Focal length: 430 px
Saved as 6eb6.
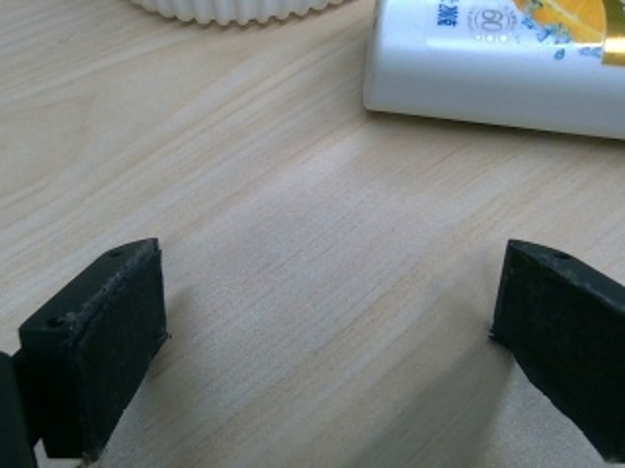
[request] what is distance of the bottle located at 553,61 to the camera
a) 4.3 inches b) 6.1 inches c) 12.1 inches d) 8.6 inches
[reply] a)
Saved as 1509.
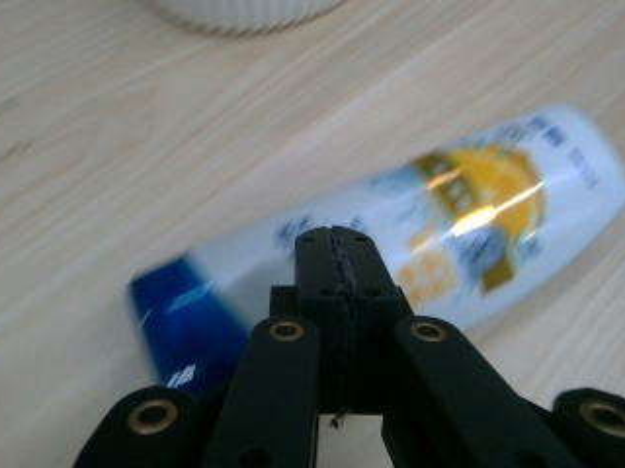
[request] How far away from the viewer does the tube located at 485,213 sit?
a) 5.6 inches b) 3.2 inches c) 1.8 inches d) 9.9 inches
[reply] a)
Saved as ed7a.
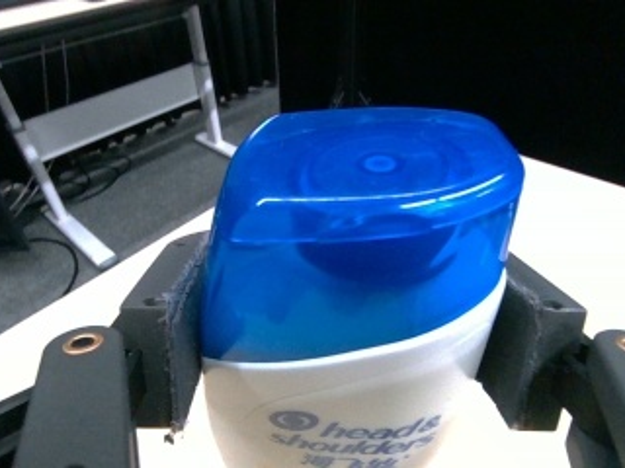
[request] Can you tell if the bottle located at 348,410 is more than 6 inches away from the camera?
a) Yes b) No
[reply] b)
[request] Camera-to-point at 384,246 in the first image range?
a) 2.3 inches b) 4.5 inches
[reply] b)
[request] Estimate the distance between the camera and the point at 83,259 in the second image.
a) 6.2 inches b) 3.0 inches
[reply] a)
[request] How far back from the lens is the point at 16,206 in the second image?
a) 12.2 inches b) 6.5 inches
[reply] b)
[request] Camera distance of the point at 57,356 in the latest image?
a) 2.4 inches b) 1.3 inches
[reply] a)
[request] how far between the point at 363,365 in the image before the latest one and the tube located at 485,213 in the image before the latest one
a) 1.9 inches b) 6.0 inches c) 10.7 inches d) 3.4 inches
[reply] d)
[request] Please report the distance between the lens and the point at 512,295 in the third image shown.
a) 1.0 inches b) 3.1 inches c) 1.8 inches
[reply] b)
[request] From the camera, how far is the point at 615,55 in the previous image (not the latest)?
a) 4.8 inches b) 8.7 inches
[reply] b)
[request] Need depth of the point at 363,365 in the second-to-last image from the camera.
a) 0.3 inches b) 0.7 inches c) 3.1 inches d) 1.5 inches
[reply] c)
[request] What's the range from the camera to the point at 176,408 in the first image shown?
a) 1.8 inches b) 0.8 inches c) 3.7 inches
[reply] c)
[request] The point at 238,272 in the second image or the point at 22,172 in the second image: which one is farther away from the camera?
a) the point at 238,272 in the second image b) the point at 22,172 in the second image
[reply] b)
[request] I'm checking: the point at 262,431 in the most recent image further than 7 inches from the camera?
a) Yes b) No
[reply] b)
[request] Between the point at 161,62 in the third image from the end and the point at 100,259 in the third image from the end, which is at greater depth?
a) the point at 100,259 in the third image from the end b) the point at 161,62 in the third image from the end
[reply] b)
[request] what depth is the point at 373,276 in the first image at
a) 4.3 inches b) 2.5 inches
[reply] a)
